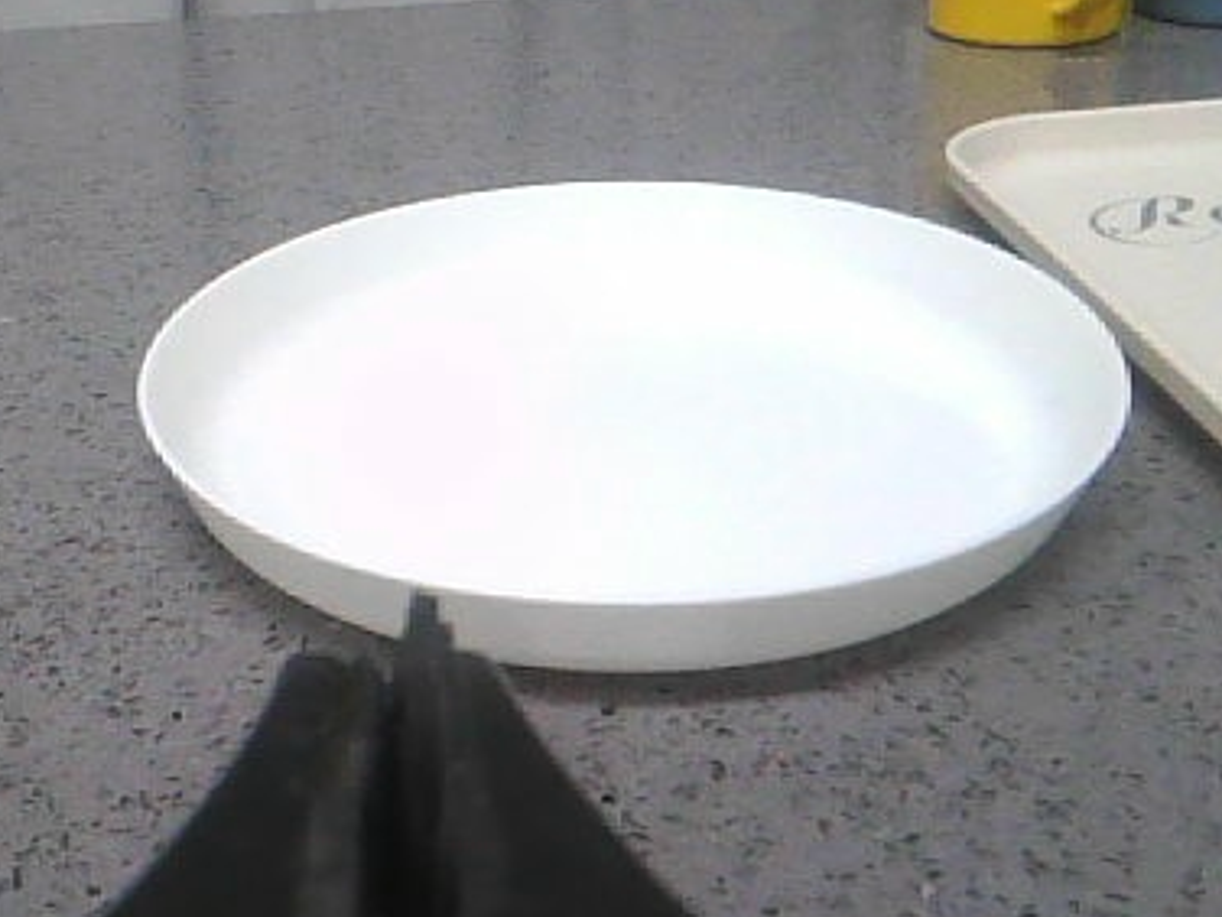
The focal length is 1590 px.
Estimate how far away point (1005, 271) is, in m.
0.340
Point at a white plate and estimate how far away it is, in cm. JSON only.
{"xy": [664, 427], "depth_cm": 32.3}
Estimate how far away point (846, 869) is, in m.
0.209
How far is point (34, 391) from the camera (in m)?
0.359
